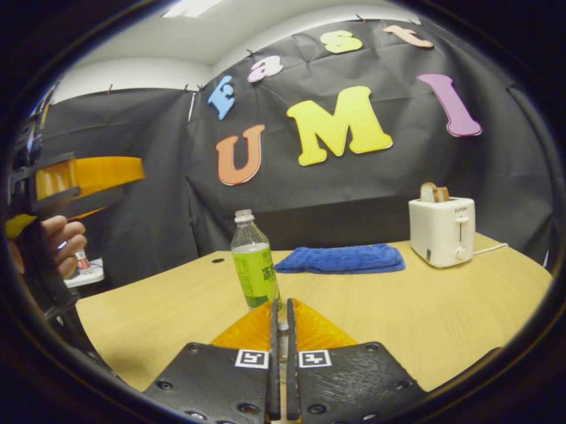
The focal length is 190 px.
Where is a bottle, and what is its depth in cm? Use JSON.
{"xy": [249, 246], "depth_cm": 26.1}
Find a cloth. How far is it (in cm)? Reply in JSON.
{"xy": [375, 258], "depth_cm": 43.4}
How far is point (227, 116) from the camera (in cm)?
88.2
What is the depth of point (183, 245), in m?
0.960
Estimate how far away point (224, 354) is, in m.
0.062
